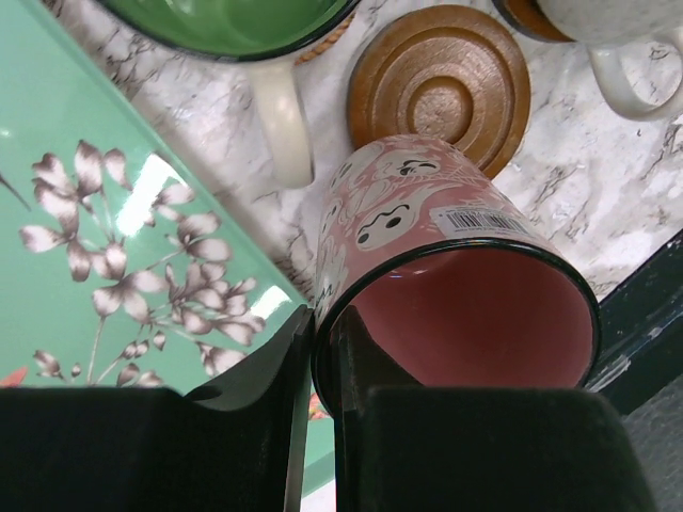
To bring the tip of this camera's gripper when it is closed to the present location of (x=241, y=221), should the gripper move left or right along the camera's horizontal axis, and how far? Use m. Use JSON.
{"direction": "left", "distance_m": 0.058}

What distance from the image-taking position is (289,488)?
0.089 m

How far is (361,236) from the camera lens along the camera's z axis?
127 millimetres

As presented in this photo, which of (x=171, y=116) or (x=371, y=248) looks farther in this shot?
(x=171, y=116)

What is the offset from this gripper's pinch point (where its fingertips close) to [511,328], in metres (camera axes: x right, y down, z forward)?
(0.073, 0.008, 0.015)

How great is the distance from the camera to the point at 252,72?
13.9cm

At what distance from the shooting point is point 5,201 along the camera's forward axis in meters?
0.232

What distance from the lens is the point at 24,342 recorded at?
0.877 ft

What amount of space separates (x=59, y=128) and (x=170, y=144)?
56mm

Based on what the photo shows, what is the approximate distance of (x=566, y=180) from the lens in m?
0.282

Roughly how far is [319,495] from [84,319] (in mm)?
239

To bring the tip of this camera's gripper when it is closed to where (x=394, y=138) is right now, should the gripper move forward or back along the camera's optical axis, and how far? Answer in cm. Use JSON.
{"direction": "forward", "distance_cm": 5.0}

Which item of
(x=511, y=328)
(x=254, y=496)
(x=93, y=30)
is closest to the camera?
(x=254, y=496)

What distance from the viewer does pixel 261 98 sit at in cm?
14.2

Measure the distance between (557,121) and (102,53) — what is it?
0.266 meters

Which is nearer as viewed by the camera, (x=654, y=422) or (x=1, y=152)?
(x=1, y=152)

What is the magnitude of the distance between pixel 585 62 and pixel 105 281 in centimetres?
32.5

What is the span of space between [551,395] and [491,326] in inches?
5.83

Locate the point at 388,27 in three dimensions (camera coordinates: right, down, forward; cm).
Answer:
(2.3, -12.5, 22.2)

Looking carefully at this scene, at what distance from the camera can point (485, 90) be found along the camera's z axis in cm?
24.1

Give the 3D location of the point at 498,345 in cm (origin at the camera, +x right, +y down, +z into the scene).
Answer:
(6.1, 3.3, 16.6)

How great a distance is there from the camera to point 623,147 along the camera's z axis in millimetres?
278

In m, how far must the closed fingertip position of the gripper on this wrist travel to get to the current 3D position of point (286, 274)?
0.136

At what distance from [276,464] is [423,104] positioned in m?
0.220

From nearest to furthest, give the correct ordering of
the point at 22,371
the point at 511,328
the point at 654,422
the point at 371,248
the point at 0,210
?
the point at 371,248, the point at 511,328, the point at 0,210, the point at 22,371, the point at 654,422

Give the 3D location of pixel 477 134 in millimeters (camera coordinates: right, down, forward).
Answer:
(80, -76, 251)
